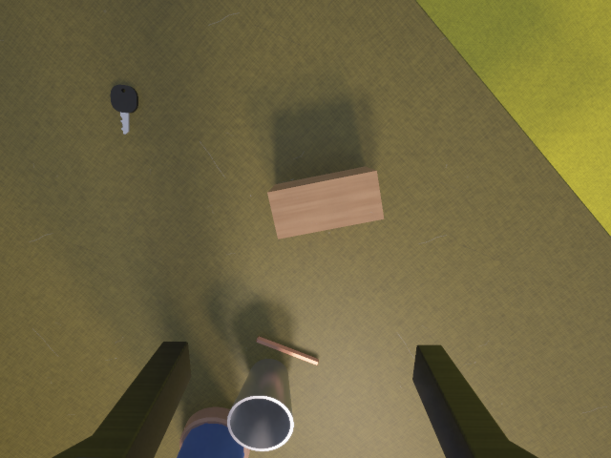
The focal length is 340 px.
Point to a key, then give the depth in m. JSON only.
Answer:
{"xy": [124, 103], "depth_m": 0.345}

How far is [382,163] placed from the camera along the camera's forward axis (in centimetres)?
35.8

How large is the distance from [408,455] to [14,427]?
0.52m

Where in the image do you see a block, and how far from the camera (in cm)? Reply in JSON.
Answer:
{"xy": [326, 202], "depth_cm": 30.2}

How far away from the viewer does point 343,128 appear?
35.0 cm

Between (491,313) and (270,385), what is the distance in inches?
10.51

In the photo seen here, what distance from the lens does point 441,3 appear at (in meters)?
0.86

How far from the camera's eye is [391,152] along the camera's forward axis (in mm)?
355

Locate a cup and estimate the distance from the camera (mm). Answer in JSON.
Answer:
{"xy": [263, 415], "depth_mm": 392}

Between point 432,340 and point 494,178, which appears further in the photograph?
point 432,340

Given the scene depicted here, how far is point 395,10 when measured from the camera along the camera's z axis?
324 mm

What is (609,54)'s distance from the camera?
88.5 centimetres

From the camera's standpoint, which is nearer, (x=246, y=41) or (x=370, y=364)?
(x=246, y=41)

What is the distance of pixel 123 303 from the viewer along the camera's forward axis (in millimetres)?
402

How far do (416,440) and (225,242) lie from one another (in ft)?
1.17

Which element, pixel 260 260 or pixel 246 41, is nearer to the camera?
pixel 246 41

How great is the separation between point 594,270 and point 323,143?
33.9 centimetres

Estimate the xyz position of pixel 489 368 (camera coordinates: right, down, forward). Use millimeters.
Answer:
(226, 172, 414)

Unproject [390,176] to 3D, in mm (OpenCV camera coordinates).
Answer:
(92, -57, 361)

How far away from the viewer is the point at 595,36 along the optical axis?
2.871 feet
